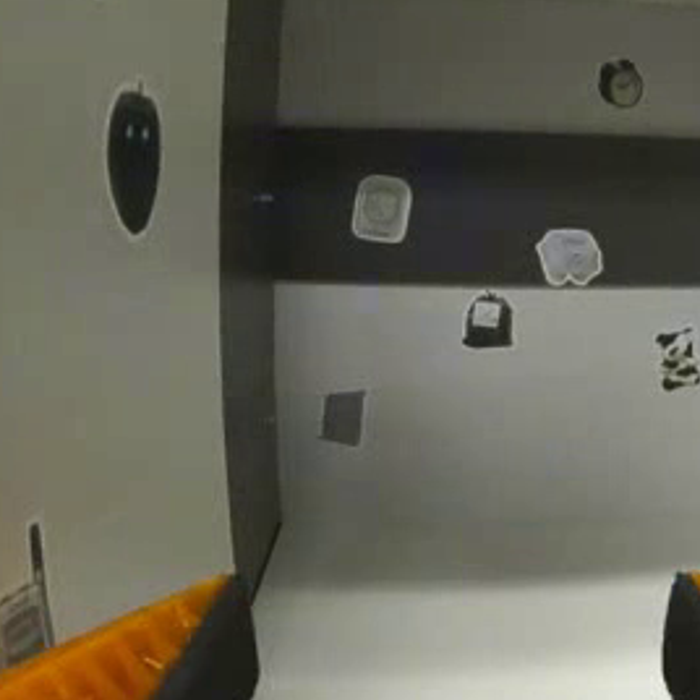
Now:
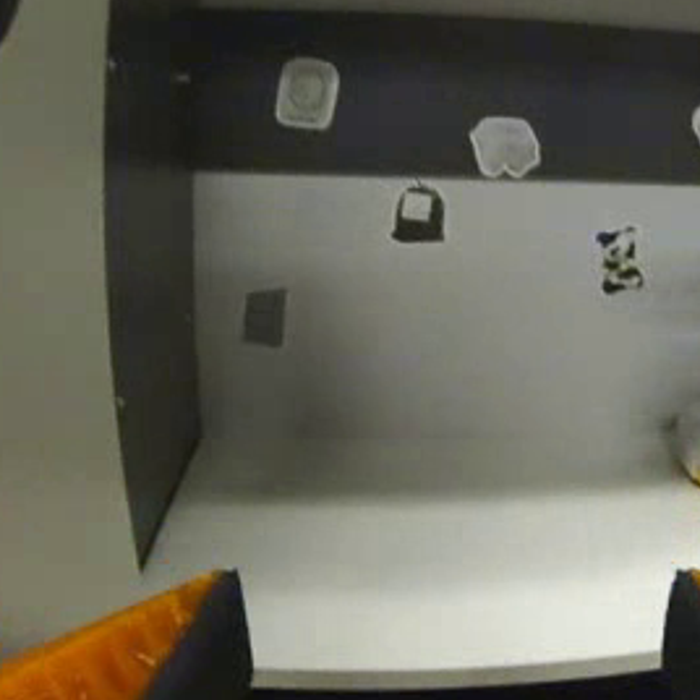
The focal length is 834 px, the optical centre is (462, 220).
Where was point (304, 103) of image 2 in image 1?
[378, 218]
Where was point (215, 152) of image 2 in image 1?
[294, 265]
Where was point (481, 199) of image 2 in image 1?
[547, 306]
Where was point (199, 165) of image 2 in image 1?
[280, 278]
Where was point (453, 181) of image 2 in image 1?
[520, 290]
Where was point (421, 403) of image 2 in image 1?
[492, 495]
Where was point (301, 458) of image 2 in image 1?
[379, 547]
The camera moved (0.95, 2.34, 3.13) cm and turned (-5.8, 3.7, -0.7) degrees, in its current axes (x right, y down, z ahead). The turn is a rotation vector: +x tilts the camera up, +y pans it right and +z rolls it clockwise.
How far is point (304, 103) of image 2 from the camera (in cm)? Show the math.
Same point in image 1: (378, 218)
Lens distortion: too large to triangulate
Depth by eye ≈ 55.2 cm
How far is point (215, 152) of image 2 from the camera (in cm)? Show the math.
Same point in image 1: (294, 265)
Lens distortion: too large to triangulate
Depth by eye ≈ 56.0 cm
